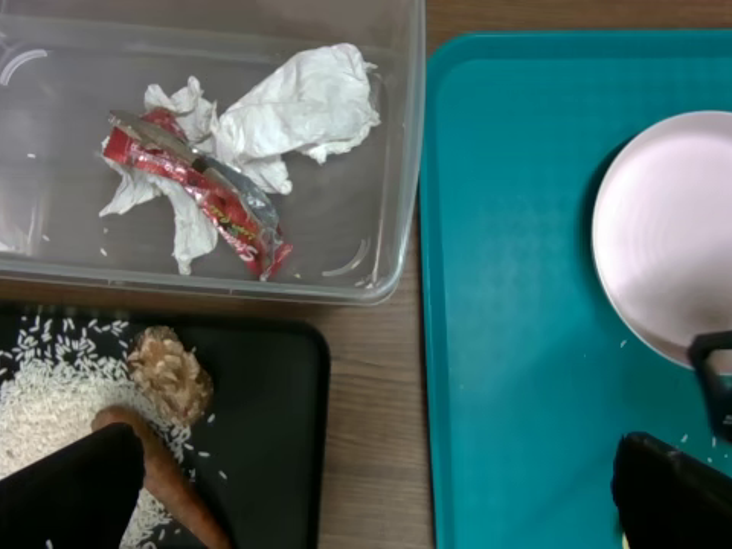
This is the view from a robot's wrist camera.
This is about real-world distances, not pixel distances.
straight-line distance pixel x=475, y=165 to pixel x=702, y=63	19.9 cm
depth to pixel x=475, y=165	36.3 cm
pixel x=702, y=63 distance from viewpoint	37.3 cm
pixel x=439, y=458 depth estimate	33.4 cm
pixel x=63, y=189 distance from lens	35.5 cm
pixel x=645, y=232 depth	35.4 cm
